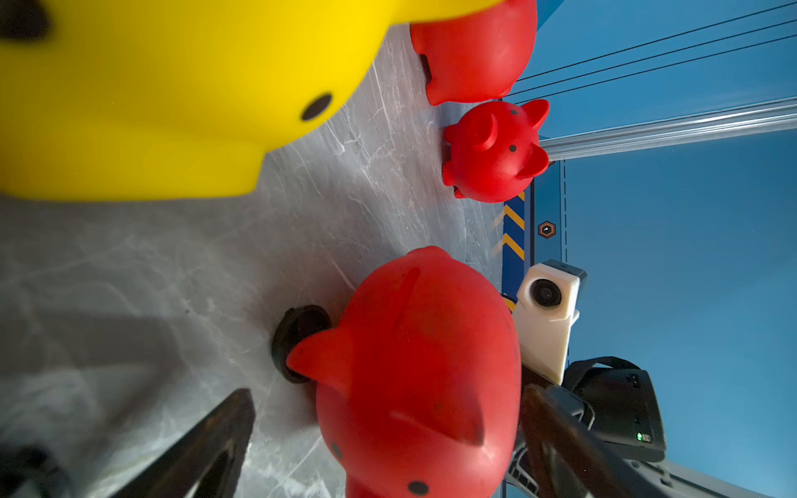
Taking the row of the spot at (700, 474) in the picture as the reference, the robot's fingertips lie above it.
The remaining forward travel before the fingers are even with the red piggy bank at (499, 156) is 0.23 meters.
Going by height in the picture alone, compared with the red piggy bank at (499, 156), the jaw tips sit lower.
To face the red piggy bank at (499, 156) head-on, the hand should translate 0.11 meters to the right and 0.03 meters up.
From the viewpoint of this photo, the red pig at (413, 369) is 0.10 meters away.
